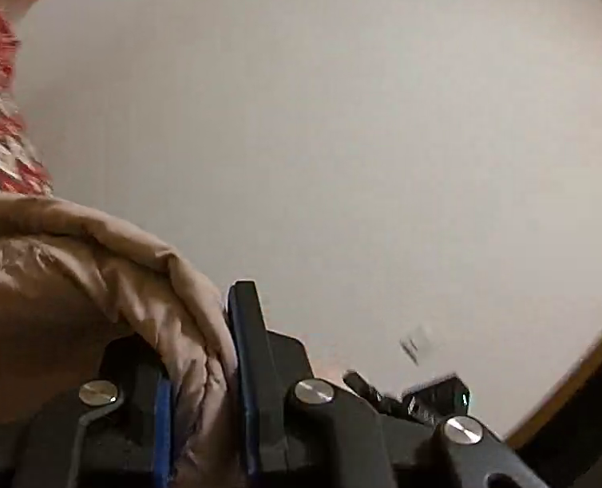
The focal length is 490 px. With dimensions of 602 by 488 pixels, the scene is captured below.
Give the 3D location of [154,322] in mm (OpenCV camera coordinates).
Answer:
(-26, 15, 87)

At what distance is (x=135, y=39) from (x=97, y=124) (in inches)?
17.72

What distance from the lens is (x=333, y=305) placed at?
151.4cm

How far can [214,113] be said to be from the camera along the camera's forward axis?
1785 millimetres

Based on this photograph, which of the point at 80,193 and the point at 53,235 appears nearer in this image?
the point at 53,235

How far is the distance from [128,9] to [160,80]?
1.643ft

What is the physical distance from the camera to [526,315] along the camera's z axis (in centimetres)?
138.2

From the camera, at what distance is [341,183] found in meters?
1.617

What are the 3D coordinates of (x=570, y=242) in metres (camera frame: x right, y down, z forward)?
(0.874, 0.027, 1.415)

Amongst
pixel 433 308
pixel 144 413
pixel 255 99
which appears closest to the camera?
pixel 144 413

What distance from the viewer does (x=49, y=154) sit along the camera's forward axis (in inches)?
75.06

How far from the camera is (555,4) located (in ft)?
5.398

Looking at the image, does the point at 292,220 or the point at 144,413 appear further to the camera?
the point at 292,220

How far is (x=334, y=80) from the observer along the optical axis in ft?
5.697

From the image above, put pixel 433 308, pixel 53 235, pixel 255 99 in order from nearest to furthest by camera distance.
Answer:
pixel 53 235 → pixel 433 308 → pixel 255 99

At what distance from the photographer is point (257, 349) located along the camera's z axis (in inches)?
3.61

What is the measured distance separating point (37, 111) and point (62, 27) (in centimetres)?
42.2

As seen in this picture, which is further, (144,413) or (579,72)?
(579,72)

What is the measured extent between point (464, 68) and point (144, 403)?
5.960 ft

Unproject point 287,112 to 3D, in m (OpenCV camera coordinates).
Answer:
(-0.041, -0.472, 1.729)

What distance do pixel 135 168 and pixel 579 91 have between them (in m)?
1.711

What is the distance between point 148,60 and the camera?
1.932m

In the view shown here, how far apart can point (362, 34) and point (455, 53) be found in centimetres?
37.4
